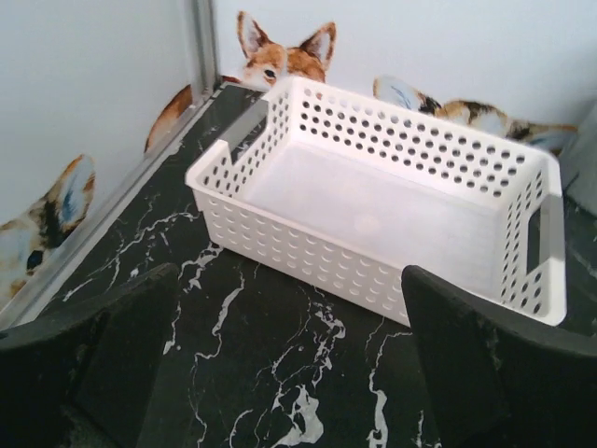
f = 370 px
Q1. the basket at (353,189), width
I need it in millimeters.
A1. 298 millimeters.

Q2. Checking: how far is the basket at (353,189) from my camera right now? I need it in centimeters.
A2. 42.0 centimeters.

